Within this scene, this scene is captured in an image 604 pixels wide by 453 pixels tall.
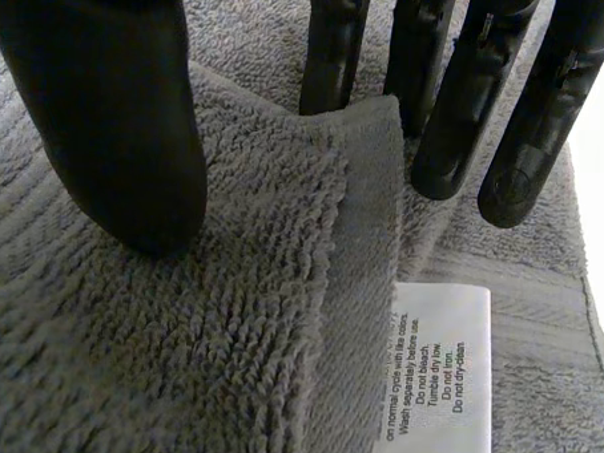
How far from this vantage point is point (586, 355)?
0.170 m

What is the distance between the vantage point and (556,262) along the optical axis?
18.4 cm

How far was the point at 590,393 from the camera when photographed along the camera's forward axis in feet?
0.535

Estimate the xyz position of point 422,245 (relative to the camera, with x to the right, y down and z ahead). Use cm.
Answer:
(3.9, 0.6, 16.5)

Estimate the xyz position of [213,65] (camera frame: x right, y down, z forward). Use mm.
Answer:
(-28, -52, 173)

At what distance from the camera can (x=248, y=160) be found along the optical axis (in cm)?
15.3

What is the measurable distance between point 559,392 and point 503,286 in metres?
0.037

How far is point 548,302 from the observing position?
0.572ft

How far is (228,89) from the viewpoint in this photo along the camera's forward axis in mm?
169

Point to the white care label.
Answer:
[437, 388]

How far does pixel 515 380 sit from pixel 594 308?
5.4 centimetres

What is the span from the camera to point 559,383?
160 millimetres

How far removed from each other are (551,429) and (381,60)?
0.143m

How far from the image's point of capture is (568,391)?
0.525 feet
